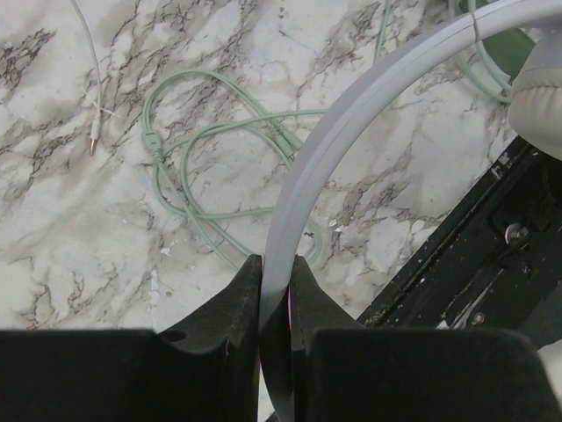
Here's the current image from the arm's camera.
The spot at pixel (x=174, y=61) has a depth from the camera of 352 millimeters.
The depth of the spot at pixel (x=442, y=294) is 386 millimeters.
Measured point to point, the spot at pixel (x=174, y=61) and the spot at pixel (x=10, y=226) are 198 millimeters apart.
From the viewpoint of this photo, the spot at pixel (x=518, y=244) is 394 millimeters away.
Seen from the camera, the spot at pixel (x=178, y=216) lies at a depth of 346 millimeters.
Of the spot at pixel (x=528, y=189) and the spot at pixel (x=539, y=80), the lower depth value goes to the spot at pixel (x=539, y=80).
Measured in 3D, the distance from the spot at pixel (x=539, y=80) to the spot at pixel (x=442, y=294) is 319 millimeters.
The distance of the spot at pixel (x=178, y=216) from the spot at pixel (x=528, y=189) is about 367 millimeters.
